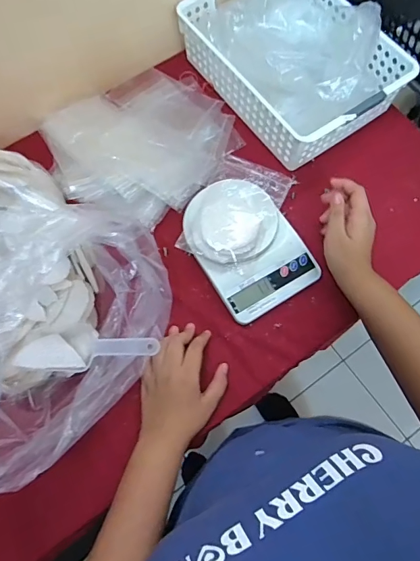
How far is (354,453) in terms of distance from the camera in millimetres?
267

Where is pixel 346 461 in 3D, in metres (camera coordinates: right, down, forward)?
(0.089, 0.118, 0.261)

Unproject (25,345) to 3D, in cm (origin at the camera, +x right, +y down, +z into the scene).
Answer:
(-20.9, 7.3, 45.3)

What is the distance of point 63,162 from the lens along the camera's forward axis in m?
0.56

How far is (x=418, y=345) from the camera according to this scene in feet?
1.44

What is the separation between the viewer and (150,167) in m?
0.54

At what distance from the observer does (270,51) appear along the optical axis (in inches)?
20.94

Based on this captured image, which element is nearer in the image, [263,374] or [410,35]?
[263,374]

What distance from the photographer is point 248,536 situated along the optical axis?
0.787ft

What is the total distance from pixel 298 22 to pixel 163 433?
586mm

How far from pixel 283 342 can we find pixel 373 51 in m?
0.44

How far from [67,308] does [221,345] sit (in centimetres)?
18.9

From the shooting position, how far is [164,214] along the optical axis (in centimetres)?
54.5

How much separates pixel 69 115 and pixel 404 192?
491 millimetres

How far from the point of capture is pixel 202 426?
445 mm

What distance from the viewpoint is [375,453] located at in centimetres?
26.0

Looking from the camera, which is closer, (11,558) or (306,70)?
(11,558)

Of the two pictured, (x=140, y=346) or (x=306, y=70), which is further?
(x=306, y=70)

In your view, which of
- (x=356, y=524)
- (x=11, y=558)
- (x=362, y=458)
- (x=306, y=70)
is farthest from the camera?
(x=306, y=70)

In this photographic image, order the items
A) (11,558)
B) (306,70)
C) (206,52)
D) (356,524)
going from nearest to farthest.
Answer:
(356,524) < (11,558) < (306,70) < (206,52)

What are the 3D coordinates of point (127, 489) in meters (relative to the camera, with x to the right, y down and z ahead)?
(-0.082, 0.209, 0.402)

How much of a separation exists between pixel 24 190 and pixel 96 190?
117 mm

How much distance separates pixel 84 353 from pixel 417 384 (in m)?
0.37
